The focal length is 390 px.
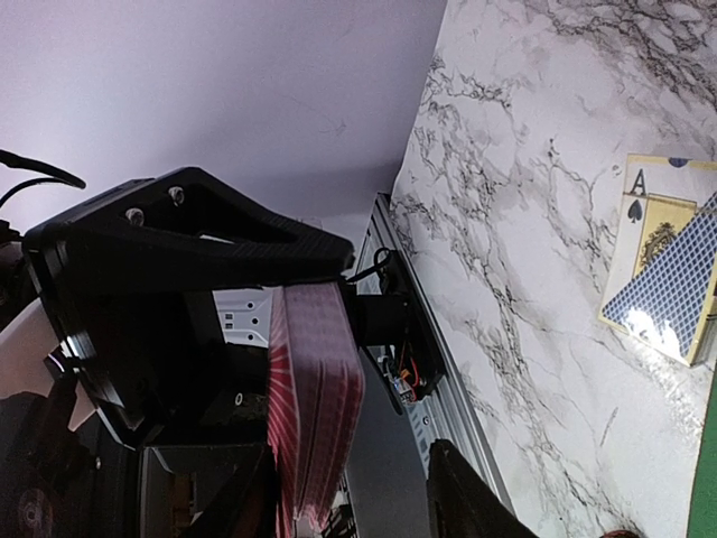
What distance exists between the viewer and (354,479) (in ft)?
2.172

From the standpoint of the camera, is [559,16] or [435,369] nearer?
[559,16]

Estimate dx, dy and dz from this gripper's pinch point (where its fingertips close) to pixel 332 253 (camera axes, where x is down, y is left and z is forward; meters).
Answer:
(-0.055, 0.006, 0.005)

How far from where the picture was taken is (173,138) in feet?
1.585

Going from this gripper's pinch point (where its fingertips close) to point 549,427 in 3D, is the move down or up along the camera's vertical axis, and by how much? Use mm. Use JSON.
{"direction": "down", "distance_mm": 60}

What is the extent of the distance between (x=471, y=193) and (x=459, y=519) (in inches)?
12.57

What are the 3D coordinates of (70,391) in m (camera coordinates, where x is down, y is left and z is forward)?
(0.042, 0.093, 0.101)

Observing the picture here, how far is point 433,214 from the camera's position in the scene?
1.392ft

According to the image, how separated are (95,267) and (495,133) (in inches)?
12.35

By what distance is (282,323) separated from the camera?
89 mm

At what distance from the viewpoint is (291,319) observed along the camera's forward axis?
0.275 feet

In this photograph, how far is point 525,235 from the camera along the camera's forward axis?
0.271 meters

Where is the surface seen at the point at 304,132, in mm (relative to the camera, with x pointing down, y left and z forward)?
(-187, 63, 517)

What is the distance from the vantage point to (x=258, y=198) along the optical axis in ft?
1.900

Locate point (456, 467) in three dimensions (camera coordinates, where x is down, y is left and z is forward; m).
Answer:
(0.045, -0.024, 0.076)

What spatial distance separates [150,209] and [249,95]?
419 mm

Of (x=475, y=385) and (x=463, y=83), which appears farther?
(x=463, y=83)

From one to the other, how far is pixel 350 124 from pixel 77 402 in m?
0.486

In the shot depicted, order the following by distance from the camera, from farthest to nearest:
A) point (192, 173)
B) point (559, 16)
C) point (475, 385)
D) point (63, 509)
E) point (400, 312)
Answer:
point (400, 312) → point (475, 385) → point (559, 16) → point (192, 173) → point (63, 509)

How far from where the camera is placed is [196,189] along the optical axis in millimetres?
126

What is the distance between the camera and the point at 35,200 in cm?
49.8

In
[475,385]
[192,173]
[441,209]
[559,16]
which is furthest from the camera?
[441,209]

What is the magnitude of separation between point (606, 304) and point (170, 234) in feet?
0.663

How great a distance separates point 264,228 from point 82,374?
8.9 cm

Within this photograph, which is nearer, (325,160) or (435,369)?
(435,369)

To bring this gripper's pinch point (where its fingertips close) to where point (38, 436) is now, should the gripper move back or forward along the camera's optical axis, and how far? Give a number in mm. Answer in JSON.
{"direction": "back", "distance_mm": 23}

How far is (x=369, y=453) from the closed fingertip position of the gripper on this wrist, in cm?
55.9
